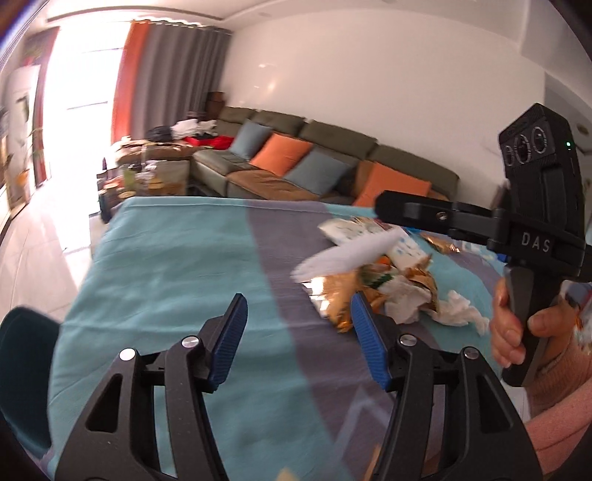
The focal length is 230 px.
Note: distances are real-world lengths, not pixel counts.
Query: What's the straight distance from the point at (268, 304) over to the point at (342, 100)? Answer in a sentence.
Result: The distance from the point at (268, 304) to the point at (342, 100) is 1979 mm.
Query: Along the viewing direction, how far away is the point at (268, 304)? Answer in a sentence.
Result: From the lens, the point at (268, 304) is about 209 mm away.
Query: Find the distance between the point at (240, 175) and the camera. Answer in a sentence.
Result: As far as I can tell, the point at (240, 175) is 1524 mm from the camera.
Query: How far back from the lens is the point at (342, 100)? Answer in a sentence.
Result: The range from the camera to the point at (342, 100) is 1689 mm.
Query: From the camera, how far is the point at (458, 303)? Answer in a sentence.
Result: The distance from the camera to the point at (458, 303) is 248 mm.
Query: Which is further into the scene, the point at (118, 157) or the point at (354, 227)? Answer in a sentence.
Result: Of the point at (118, 157) and the point at (354, 227), the more remote from the camera is the point at (118, 157).
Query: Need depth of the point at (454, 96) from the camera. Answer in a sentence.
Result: Seen from the camera, the point at (454, 96) lies at a depth of 1105 mm.
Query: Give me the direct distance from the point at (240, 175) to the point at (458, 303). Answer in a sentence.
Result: The Euclidean distance from the point at (240, 175) to the point at (458, 303) measures 1519 mm.
